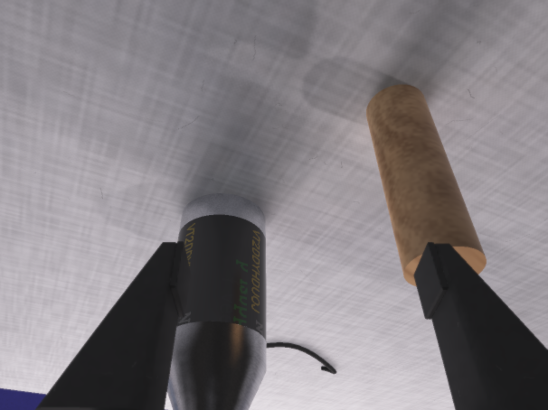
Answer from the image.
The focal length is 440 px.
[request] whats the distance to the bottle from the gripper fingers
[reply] About 0.083 metres.
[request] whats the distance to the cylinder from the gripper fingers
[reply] About 0.057 metres.
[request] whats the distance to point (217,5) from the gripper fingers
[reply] About 0.100 metres.
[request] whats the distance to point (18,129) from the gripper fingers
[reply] About 0.158 metres.
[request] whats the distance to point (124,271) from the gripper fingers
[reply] About 0.209 metres.
